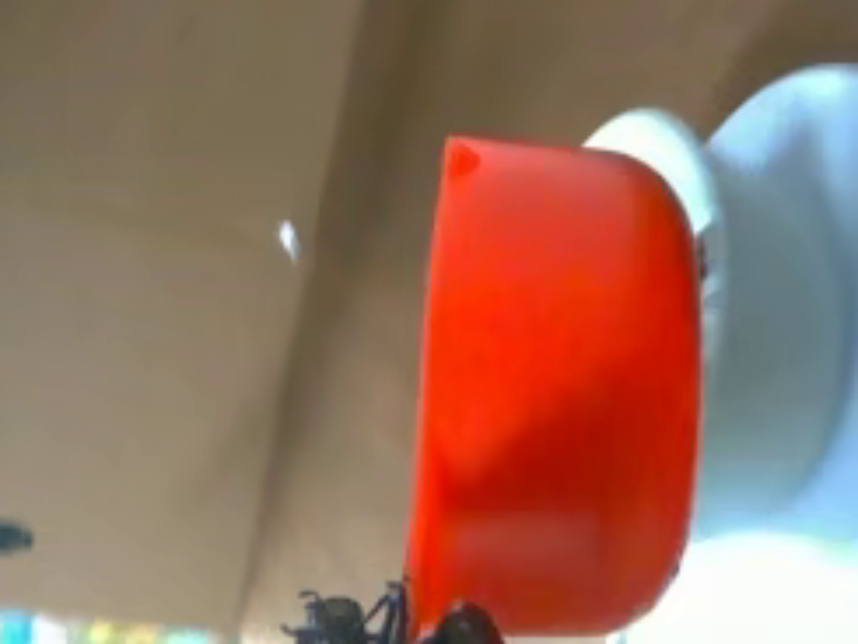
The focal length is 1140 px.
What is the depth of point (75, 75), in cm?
102.3
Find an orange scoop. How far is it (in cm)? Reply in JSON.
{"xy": [558, 425], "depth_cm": 10.6}
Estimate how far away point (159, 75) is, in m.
1.042
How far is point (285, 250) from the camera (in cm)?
109.2
